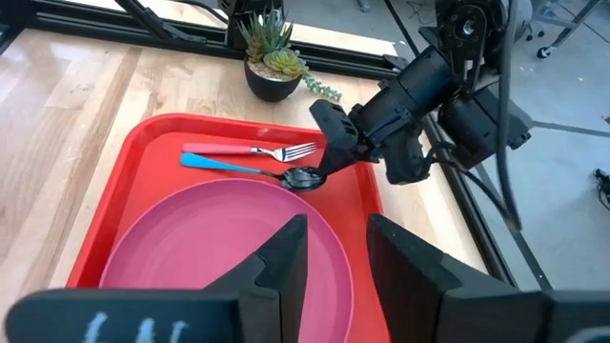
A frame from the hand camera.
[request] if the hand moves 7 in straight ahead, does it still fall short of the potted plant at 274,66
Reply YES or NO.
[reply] YES
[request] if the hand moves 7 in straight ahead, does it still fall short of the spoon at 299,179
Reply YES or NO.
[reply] YES
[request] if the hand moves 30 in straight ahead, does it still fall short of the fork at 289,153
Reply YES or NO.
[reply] NO
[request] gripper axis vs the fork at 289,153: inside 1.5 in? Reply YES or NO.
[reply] NO
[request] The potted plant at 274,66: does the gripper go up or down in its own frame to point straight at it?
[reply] up
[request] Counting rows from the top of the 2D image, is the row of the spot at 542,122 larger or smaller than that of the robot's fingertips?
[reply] smaller
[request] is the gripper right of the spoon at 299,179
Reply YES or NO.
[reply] YES
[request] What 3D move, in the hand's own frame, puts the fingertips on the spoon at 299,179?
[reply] 0.8 in left, then 4.0 in down, then 11.7 in forward
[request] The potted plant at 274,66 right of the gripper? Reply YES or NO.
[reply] NO
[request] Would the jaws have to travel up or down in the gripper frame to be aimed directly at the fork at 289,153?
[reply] down
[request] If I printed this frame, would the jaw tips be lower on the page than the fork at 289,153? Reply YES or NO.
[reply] YES
